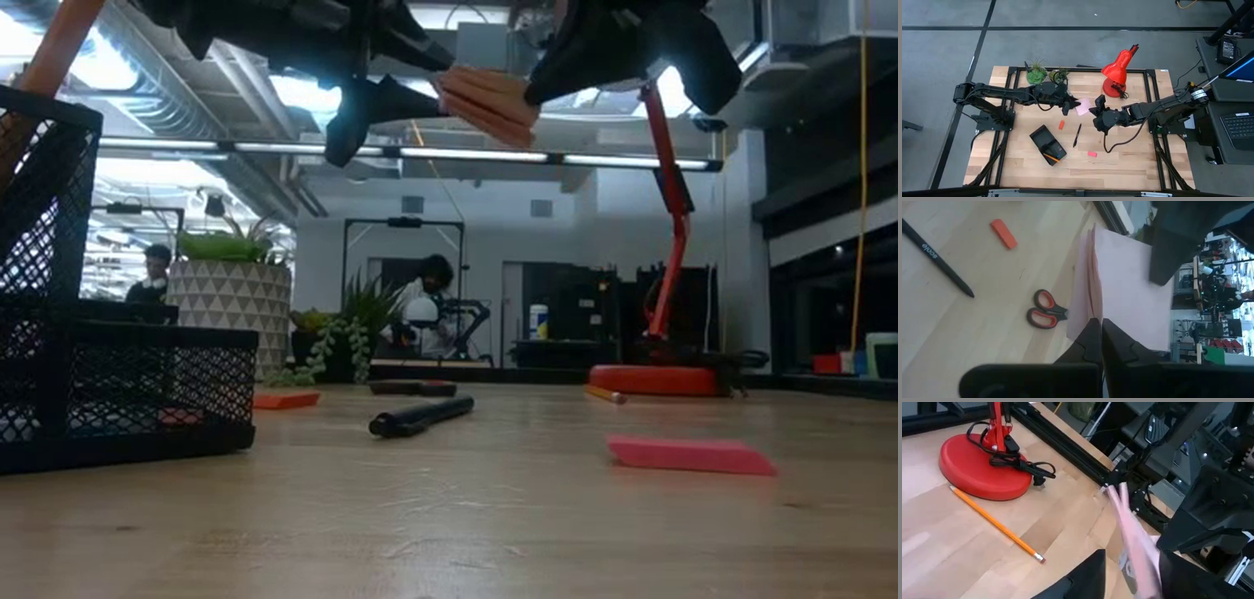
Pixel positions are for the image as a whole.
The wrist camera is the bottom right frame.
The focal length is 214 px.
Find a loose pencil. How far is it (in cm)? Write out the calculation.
Position in the image: (993, 520)
Opposite edges: (950, 486), (1043, 561)
Apparent span = sqrt((1043 - 950)^2 + (561 - 486)^2) = 119 px
Real span ≈ 18.7 cm
Depth = focal length * real span / apparent span = 214 * 18.7 / 119 = 33.6 cm
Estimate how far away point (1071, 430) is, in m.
0.676
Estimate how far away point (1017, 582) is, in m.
0.304
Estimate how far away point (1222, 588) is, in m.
0.065
